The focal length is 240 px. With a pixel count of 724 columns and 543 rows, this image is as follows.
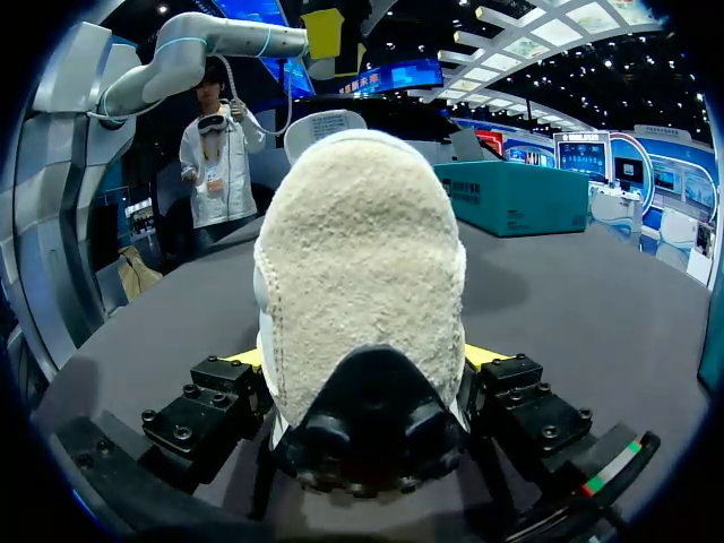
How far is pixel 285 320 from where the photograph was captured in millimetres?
61

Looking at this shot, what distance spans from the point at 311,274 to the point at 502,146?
6.753 meters

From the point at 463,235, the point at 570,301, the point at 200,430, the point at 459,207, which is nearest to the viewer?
the point at 200,430

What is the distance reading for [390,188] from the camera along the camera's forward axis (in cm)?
6.1

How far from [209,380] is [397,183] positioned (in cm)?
8.7

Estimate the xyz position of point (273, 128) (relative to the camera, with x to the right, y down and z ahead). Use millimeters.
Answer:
(-1070, -1503, 2292)

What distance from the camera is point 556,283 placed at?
0.213 m

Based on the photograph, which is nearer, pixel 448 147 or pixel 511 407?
pixel 511 407

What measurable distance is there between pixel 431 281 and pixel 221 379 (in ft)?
0.242

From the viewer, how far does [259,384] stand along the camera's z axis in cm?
7.7

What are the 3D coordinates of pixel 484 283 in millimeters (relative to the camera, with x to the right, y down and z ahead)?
(127, 25, 237)

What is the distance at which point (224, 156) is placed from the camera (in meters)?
1.007

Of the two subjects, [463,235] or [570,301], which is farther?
[463,235]

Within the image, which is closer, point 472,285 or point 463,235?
point 472,285

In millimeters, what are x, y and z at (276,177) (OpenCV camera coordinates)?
(-976, -898, 2354)

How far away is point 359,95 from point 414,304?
2.830 m

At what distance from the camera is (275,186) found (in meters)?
2.377

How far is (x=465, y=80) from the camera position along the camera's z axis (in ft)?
14.804

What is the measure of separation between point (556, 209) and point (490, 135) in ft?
20.238

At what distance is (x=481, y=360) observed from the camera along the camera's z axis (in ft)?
0.270

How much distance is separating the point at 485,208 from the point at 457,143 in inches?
21.15

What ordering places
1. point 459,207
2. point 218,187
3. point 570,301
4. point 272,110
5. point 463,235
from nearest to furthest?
point 570,301 → point 463,235 → point 459,207 → point 218,187 → point 272,110

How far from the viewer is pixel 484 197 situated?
1.391 ft
